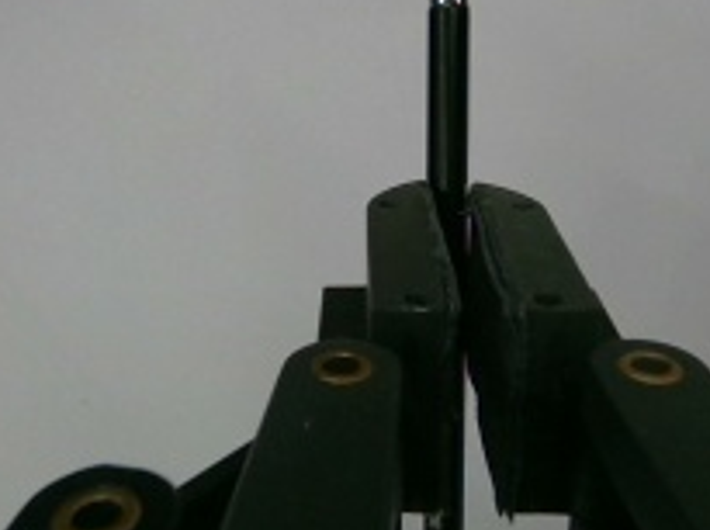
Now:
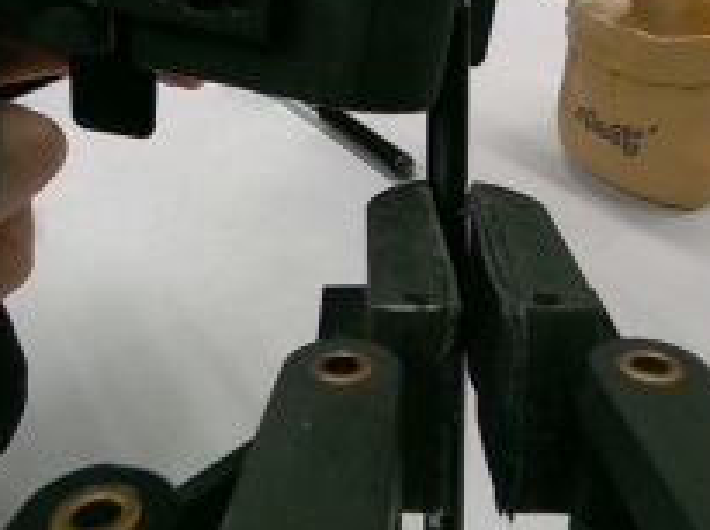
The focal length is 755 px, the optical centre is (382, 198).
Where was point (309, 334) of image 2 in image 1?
[15, 19]
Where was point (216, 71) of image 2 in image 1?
moved
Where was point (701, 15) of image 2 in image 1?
out of view
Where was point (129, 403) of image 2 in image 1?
out of view
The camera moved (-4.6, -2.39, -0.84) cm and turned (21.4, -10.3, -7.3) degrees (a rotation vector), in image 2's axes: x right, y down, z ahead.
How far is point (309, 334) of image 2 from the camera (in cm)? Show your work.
Same point in image 1: (15, 19)
Lens distortion: small
Corrected for the turn = (15, 19) rotated by (-21.4, 10.3, 7.3) degrees = (184, 274)
Shift in x = 184 - 309 = -125 px
Pixels from centre = 184 - 382 = -198 px
Depth = (focal length * move right - pixels from centre * move ahead) / shift = (755 * (-4.6) - (-198) * (-0.84)) / (-125) = (-3473 - 166.32) / (-125) = -3639.32 / (-125) = 29.1 cm
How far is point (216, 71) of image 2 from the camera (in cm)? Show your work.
Same point in image 1: it moved, so can't triangulate
Depth by eye: about 10.1 cm
